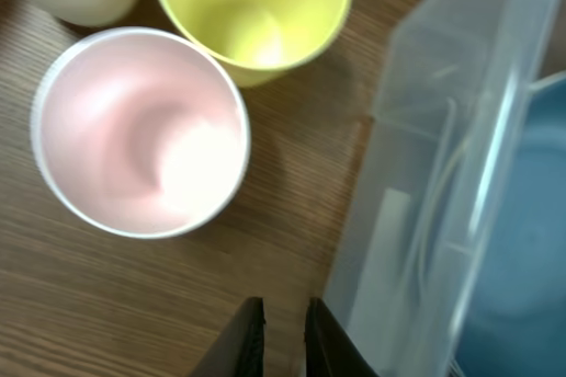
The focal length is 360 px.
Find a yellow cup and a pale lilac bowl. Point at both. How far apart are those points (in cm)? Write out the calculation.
Yellow cup: at (263, 30), depth ≈ 21.9 cm
Pale lilac bowl: at (142, 132), depth ≈ 20.4 cm
Offset in the image plane ≈ 9.5 cm
Depth offset = 21.9 - 20.4 = 1.5 cm
Straight-line distance = √(offset in the image plane² + depth offset²) = √(9.5² + 1.5²) = 9.6 cm
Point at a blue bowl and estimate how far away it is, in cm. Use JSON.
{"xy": [552, 327], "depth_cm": 23.2}
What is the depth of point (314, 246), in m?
0.236
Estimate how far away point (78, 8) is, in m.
0.168
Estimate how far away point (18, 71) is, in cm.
19.5
